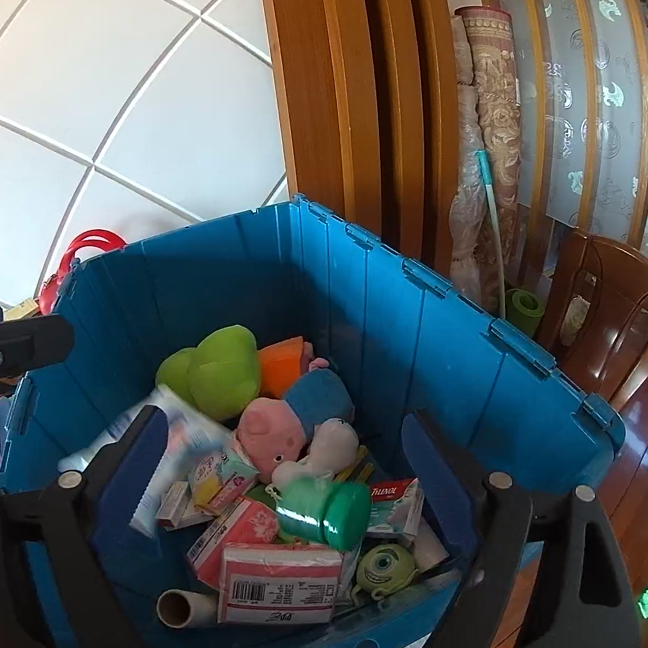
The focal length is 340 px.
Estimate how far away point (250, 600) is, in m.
0.236
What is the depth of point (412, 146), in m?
0.708
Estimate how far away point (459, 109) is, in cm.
71.8
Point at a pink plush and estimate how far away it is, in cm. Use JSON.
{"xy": [269, 432], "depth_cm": 41.8}
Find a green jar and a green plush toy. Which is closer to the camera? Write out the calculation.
Green jar: pixel (320, 510), depth ≈ 29.0 cm
Green plush toy: pixel (217, 375), depth ≈ 45.4 cm
Compare the depths: 29.0 < 45.4
Closer to the camera: green jar
